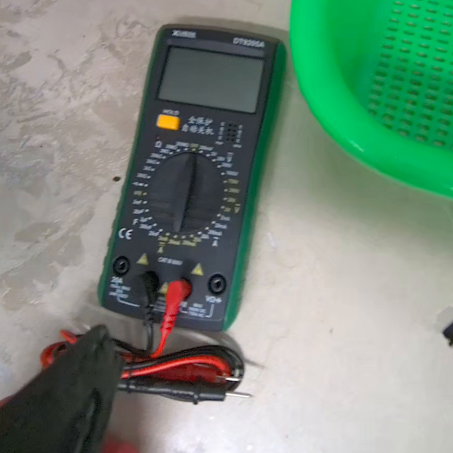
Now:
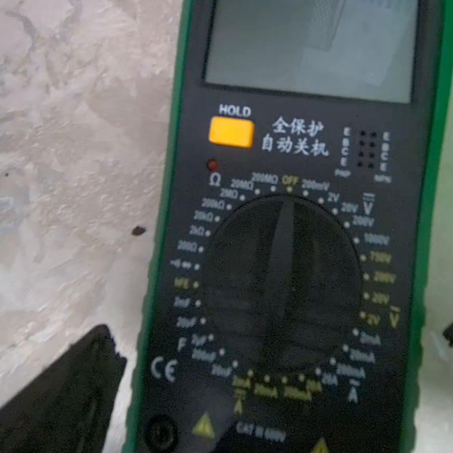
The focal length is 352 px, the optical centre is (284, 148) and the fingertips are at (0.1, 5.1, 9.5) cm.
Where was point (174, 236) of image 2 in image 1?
[135, 171]
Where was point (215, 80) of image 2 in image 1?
[163, 97]
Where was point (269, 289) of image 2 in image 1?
[179, 195]
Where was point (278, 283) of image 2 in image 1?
[184, 192]
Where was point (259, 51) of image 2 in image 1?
[186, 85]
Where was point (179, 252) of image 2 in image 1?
[138, 178]
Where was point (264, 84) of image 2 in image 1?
[186, 100]
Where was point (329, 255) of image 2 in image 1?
[209, 181]
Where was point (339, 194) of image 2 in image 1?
[216, 152]
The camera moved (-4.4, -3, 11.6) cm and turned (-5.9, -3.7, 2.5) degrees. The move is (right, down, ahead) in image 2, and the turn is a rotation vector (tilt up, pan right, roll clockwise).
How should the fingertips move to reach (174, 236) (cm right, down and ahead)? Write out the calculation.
In image 1: (135, 171)
Lens distortion: small
With the camera's turn undone = (135, 171) rotated by (5.9, 3.7, -2.5) degrees = (162, 140)
Shift in y = 140 - 236 = -96 px
Pixels from centre = 140 - 148 = -8 px
Depth = (focal length * move down - pixels from centre * move ahead) / shift = (352 * (-3) - (-8) * 11.6) / (-96) = (-1056 - (-92.8)) / (-96) = -963.2 / (-96) = 10.0 cm
Right of the camera = (x - centre x) * depth / focal length = (174 - 284) * 10.0 / 352 = -3.1 cm
Down from the camera = (y - centre y) * depth / focal length = (236 - 148) * 10.0 / 352 = 2.5 cm
Offset = (right, down, depth) - fingertips = (-3.1, 2.5, 10.0) - (0.1, 5.1, 9.5) = (-3.2, -2.6, 0.5) cm
Between the fingers? no
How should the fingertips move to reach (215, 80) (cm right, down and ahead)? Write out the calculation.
In image 1: (163, 97)
Lens distortion: small
With the camera's turn undone = (163, 97) rotated by (5.9, 3.7, -2.5) degrees = (183, 66)
Shift in x = 183 - 215 = -32 px
Pixels from centre = 183 - 284 = -101 px
Depth = (focal length * move right - pixels from centre * move ahead) / shift = (352 * (-4.4) - (-101) * 11.6) / (-32) = (-1548.8 - (-1171.6)) / (-32) = -377.2 / (-32) = 11.8 cm
Right of the camera: about -2.3 cm
Down from the camera: about -2.1 cm
Offset = (right, down, depth) - fingertips = (-2.3, -2.1, 11.8) - (0.1, 5.1, 9.5) = (-2.4, -7.2, 2.3) cm
Between the fingers? no
